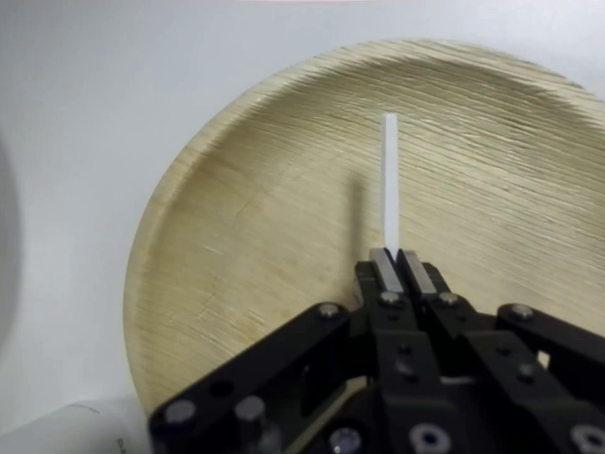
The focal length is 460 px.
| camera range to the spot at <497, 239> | 20.3 cm. |
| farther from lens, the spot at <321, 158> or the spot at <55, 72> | The spot at <55, 72>. |
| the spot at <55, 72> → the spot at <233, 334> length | 16.8 cm. |
